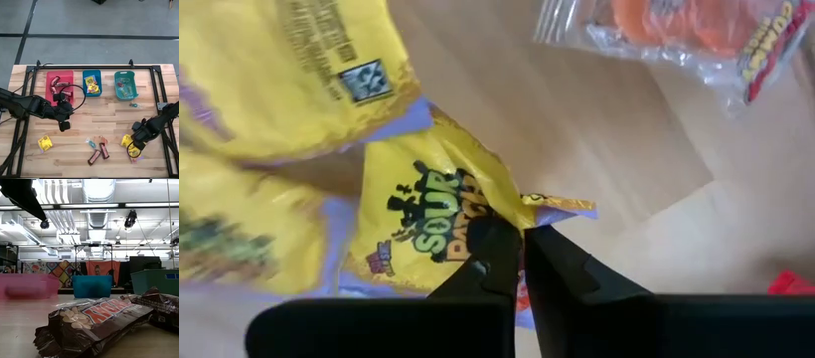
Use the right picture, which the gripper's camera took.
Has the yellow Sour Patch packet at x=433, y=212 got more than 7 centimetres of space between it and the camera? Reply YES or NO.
YES
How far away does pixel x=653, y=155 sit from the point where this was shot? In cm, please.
Pixel x=653, y=155 sits about 11.0 centimetres away.
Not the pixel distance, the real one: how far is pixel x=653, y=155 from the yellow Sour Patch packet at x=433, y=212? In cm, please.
It comes to 7.8 centimetres.
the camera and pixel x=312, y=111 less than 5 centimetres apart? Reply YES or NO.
NO
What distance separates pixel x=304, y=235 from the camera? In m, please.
Roughly 0.114 metres from the viewpoint.
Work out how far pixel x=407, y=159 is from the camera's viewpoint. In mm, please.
It's roughly 105 millimetres from the lens.
